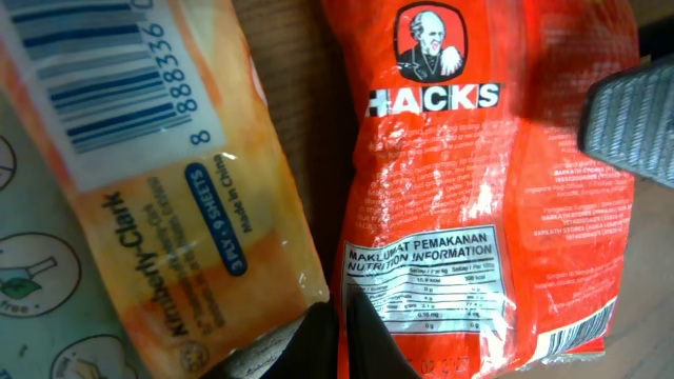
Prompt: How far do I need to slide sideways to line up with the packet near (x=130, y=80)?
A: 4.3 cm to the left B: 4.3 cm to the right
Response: A: 4.3 cm to the left

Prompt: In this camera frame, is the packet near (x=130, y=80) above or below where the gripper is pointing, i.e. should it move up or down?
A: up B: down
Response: A: up

